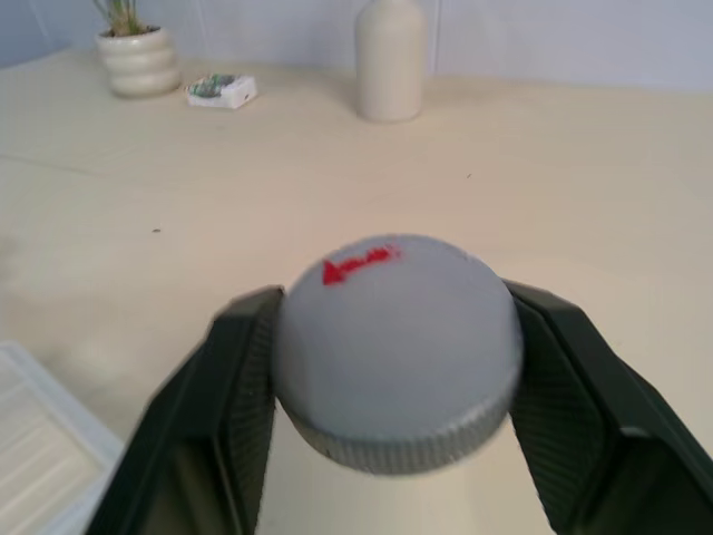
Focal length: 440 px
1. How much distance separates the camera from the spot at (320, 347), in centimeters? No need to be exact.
Roughly 8 cm.
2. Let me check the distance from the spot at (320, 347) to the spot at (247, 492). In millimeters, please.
Straight line: 26 mm.
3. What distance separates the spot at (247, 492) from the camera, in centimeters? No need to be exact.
The camera is 7 cm from the spot at (247, 492).
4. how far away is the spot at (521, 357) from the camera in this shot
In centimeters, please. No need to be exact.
8 cm or so.
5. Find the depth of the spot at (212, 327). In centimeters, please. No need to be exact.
8 cm, roughly.
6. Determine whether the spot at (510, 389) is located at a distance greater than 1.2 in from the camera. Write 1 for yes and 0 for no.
1
